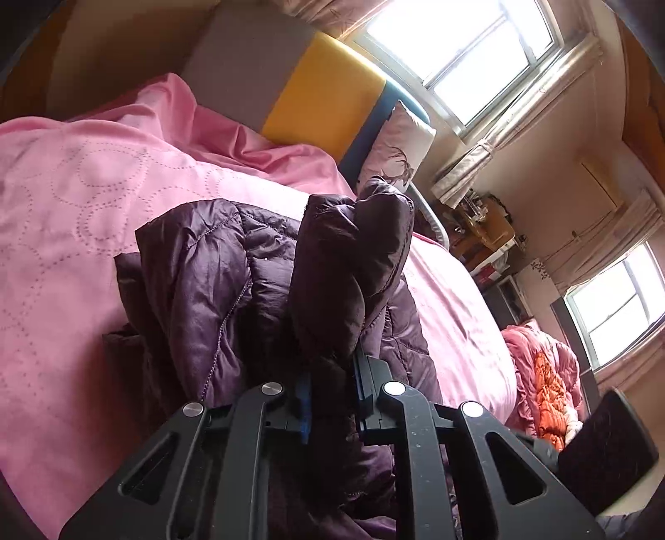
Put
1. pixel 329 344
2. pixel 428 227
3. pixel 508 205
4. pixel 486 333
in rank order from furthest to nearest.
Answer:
pixel 508 205 → pixel 428 227 → pixel 486 333 → pixel 329 344

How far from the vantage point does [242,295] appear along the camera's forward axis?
4.83 inches

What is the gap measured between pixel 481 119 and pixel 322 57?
4.656ft

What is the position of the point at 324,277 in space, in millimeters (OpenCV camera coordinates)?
(-3, 0, 97)

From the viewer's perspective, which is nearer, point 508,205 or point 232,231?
point 232,231

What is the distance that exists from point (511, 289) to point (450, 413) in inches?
127.97

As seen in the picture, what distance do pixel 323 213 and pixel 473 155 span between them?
190.0 centimetres

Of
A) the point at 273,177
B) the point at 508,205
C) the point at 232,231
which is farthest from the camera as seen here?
the point at 508,205

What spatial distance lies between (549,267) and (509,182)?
1.273 metres

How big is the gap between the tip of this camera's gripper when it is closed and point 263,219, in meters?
0.088

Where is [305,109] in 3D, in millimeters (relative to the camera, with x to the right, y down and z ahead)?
(-97, -613, 793)

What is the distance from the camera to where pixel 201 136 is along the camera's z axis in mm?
663

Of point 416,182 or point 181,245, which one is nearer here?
point 181,245

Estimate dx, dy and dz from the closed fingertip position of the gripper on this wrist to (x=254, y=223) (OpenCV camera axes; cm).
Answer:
(-4.8, -6.7, 2.0)

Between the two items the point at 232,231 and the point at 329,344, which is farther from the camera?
the point at 232,231

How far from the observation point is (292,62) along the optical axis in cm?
64.3

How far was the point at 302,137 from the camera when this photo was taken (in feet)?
2.869

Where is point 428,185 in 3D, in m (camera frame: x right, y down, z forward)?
(0.729, -0.690, 1.772)

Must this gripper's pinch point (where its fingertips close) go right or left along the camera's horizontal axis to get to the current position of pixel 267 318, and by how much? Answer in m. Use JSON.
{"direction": "left", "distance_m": 0.030}

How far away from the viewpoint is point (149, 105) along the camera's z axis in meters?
0.388

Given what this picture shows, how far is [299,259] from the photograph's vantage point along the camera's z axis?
4.18 inches

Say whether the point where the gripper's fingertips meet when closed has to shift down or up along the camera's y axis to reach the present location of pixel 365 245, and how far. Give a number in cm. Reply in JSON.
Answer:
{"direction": "up", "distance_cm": 4.6}

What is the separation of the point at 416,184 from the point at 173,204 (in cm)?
178.1

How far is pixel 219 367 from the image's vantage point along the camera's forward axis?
10.0 cm

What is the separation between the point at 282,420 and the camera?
66 mm

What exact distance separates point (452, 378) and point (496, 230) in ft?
7.253

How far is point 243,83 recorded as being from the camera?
0.633 m
